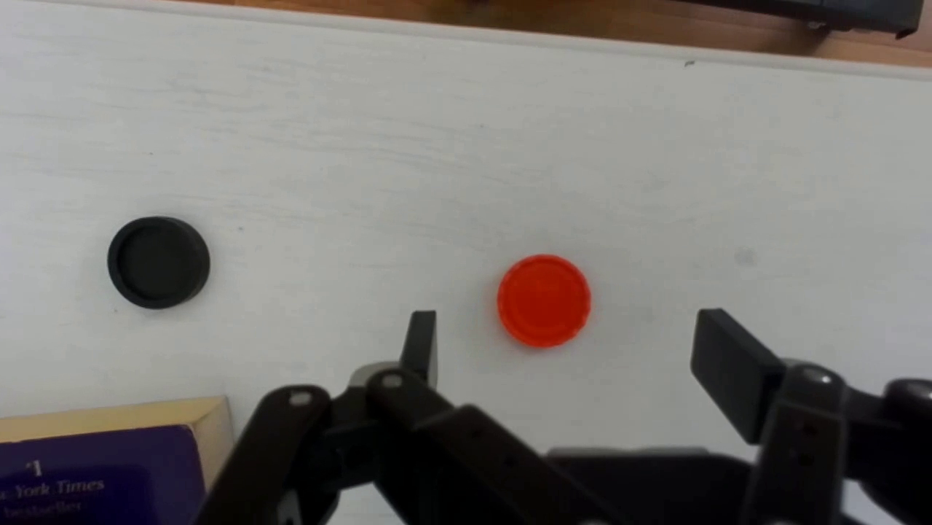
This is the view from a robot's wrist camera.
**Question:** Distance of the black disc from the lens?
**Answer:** Close to 18.4 centimetres.

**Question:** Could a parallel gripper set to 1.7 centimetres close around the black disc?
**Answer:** no

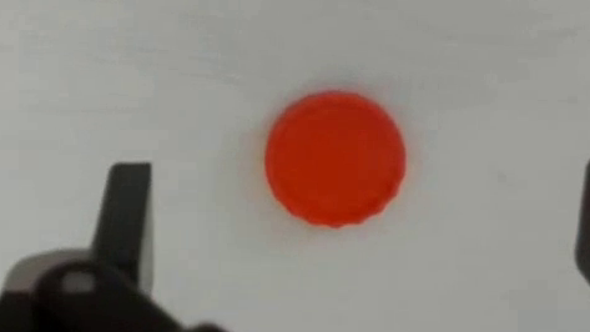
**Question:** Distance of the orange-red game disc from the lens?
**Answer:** Close to 20.9 centimetres.

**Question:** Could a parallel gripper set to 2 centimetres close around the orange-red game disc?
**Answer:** no

